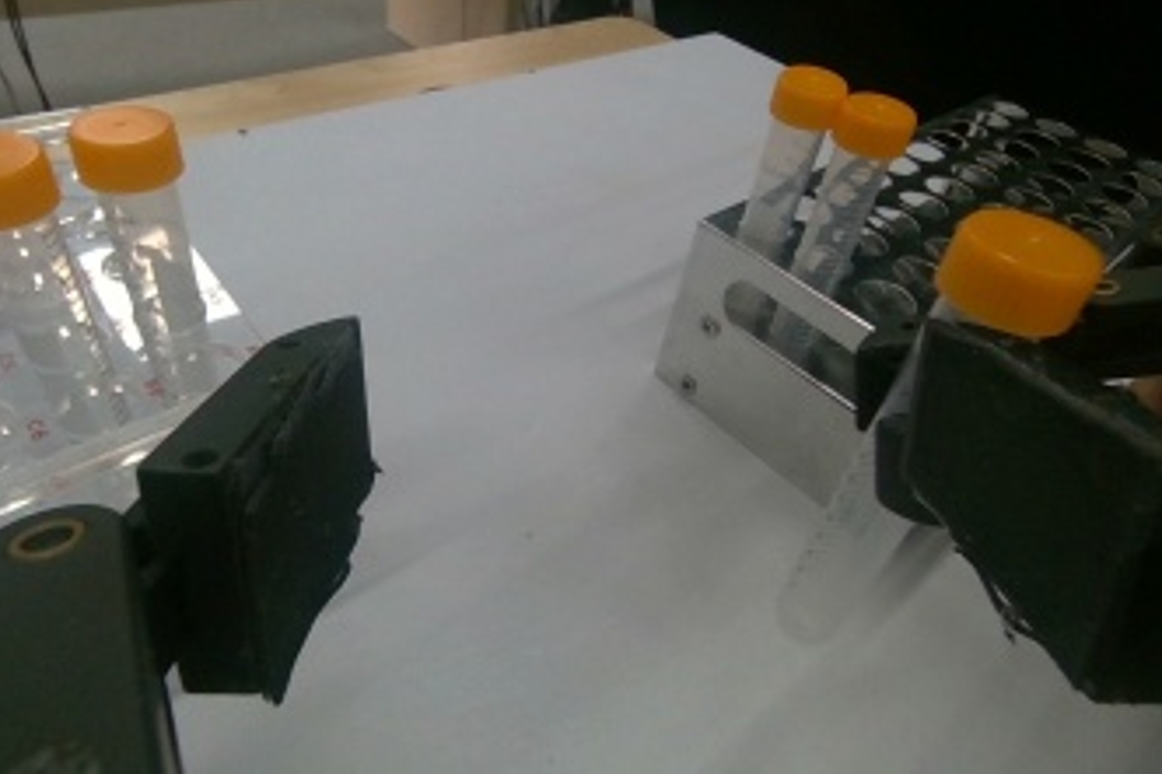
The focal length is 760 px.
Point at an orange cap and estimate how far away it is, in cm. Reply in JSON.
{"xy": [1020, 267], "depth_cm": 11.3}
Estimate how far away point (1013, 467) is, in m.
0.080
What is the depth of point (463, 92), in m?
0.474
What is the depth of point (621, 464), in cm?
27.0
